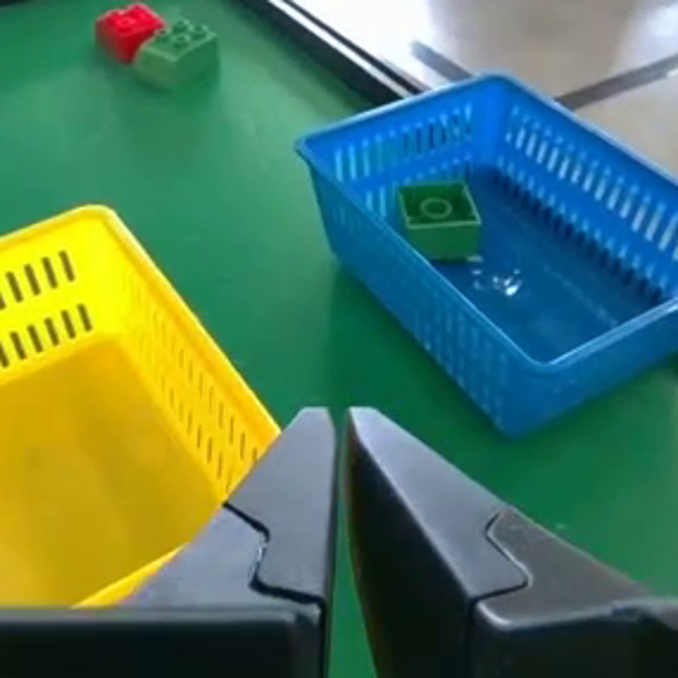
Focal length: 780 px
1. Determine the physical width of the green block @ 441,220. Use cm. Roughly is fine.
roughly 3 centimeters
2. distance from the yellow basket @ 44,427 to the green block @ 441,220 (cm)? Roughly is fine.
roughly 18 centimeters
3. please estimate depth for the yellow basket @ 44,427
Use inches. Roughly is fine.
roughly 11 inches
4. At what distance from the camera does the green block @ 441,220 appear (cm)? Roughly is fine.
roughly 33 centimeters
